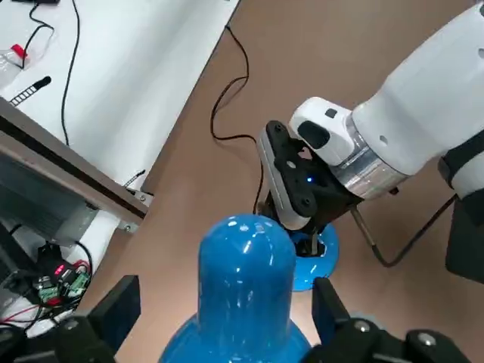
Operator: What translation, sideways and vertical only, points the jaws at the lampshade at (246,276), in centimetres? Say it as you would aloud.
Robot: one centimetre right, one centimetre up
